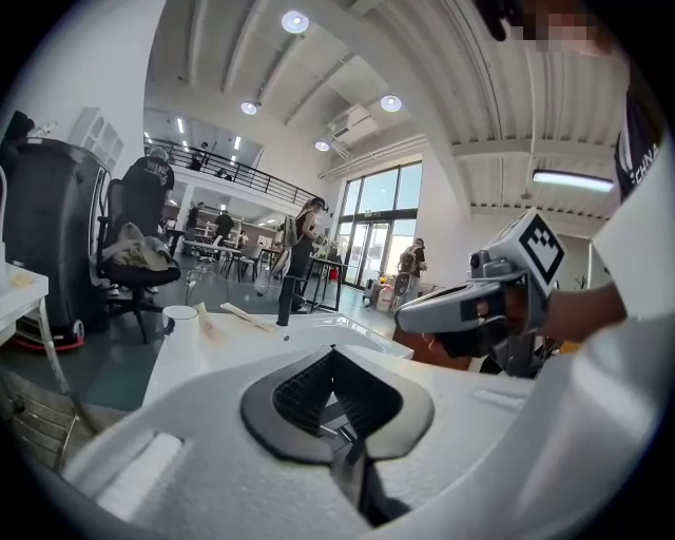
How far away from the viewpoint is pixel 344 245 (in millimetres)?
5797

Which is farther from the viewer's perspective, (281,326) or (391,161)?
(391,161)

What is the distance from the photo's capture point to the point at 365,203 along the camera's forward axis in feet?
17.497

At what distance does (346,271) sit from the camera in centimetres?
560.8

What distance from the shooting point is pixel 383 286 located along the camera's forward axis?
345.8 centimetres

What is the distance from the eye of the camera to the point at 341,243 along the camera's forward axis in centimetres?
593.6

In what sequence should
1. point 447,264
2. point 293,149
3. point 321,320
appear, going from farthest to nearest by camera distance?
point 293,149 > point 447,264 > point 321,320

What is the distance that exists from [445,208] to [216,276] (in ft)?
16.451

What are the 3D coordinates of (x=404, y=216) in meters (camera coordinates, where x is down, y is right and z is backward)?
(-1.443, 1.979, -4.169)

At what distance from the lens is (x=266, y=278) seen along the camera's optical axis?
11.609 ft

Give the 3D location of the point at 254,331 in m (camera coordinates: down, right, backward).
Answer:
(0.196, -0.242, -0.441)

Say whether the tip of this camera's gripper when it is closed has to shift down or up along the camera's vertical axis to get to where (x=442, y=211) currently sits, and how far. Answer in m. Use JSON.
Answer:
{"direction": "up", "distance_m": 1.355}

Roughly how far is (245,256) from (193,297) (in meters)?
1.412

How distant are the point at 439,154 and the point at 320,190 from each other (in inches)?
217.49

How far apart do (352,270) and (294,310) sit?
3.551 meters

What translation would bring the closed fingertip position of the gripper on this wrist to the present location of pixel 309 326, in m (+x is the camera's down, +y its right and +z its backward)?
(0.173, -0.102, -0.481)

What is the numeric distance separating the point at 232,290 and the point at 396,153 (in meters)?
5.415

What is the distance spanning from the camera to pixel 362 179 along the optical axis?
5.525 metres

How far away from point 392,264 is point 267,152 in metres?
5.803

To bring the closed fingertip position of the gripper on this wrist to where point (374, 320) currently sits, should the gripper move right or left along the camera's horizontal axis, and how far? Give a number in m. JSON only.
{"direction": "right", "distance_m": 0.681}

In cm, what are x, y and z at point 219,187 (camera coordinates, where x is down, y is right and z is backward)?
(-261.9, -368.9, -420.6)

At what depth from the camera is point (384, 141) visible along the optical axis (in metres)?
4.097

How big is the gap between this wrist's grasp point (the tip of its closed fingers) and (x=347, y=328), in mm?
583

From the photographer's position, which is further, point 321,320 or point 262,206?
point 262,206

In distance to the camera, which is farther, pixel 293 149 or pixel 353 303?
pixel 293 149

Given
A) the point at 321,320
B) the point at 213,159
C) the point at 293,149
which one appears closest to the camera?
the point at 321,320

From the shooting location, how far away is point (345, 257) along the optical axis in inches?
225.07
